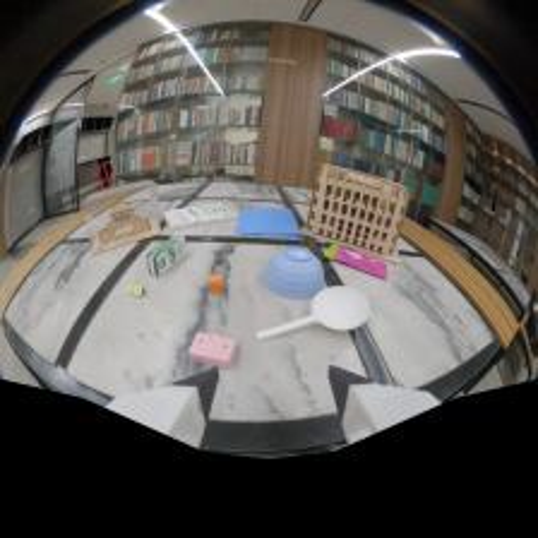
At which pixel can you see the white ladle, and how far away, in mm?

[323, 313], 392 millimetres

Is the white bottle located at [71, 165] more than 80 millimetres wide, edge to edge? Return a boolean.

I can't tell, because I don't see any white bottle.

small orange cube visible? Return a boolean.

True

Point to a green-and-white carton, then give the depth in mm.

[164, 255], 469 millimetres

